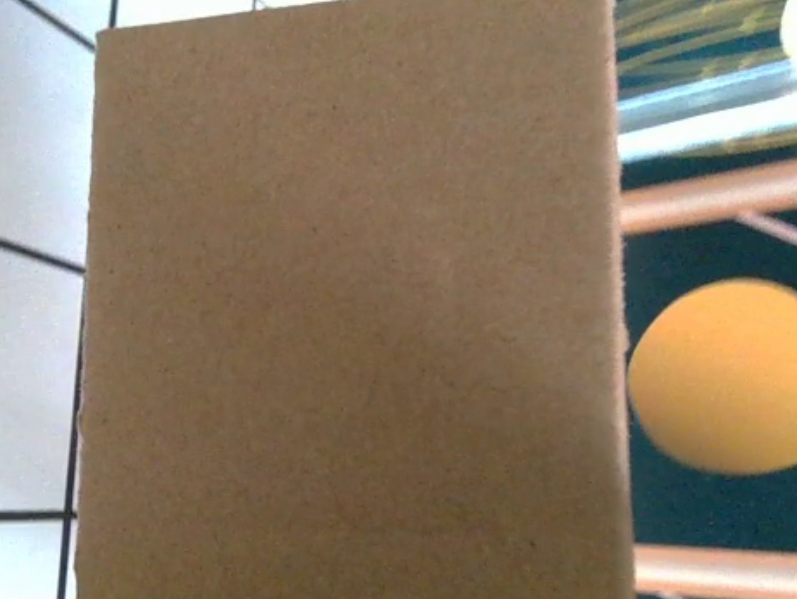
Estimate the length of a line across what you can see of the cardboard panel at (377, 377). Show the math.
Physical span ≈ 4.8 cm
Opposite edges: (85, 377), (621, 377)
Span in pixels = 621 - 85 = 536 px
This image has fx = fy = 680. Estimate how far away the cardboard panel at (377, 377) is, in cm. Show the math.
Depth = focal length · physical span / span in pixels = 680 · 4.8 / 536 = 6.1 cm
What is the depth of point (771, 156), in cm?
63.1
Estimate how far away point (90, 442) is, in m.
0.07
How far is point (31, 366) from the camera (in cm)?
26.2
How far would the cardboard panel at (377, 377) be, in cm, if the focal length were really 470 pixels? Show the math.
Depth = focal length · physical span / span in pixels = 470 · 4.8 / 536 = 4.2 cm
